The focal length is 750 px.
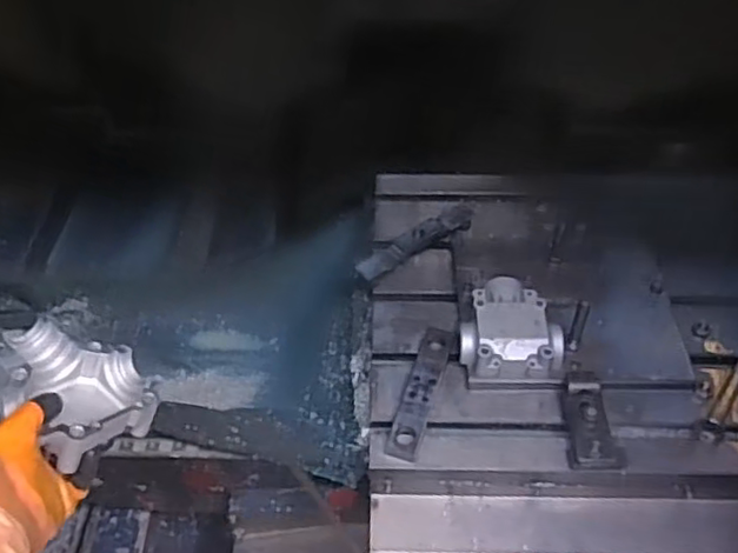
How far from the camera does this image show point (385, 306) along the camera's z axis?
113.1 centimetres

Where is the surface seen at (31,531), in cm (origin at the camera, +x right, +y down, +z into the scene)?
(-25.6, 19.3, 56.3)

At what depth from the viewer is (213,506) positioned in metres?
1.196

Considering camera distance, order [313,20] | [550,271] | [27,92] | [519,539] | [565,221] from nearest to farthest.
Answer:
1. [519,539]
2. [550,271]
3. [565,221]
4. [313,20]
5. [27,92]

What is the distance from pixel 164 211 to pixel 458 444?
1.261 metres

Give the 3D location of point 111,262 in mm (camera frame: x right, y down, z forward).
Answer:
(-690, -36, 1993)

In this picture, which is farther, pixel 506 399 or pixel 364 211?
pixel 364 211

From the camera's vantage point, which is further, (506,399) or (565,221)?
(565,221)

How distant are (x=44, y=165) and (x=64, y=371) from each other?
1.461m

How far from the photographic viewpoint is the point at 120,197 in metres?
1.993

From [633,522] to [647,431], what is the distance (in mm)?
127

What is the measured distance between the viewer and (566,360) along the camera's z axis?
101.1 cm

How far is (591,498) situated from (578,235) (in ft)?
1.382

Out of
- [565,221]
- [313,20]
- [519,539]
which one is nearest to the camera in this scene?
[519,539]

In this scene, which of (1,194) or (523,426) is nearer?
(523,426)

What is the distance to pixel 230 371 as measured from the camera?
1229 millimetres

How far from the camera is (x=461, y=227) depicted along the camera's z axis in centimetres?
119.0

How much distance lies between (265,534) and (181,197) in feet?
3.413

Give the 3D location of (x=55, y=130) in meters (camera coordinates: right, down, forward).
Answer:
(-0.831, -0.389, 1.973)

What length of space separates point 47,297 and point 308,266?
467 mm

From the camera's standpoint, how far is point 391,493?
99.0 cm

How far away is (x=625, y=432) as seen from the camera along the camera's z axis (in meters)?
0.984

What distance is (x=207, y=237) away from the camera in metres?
1.912
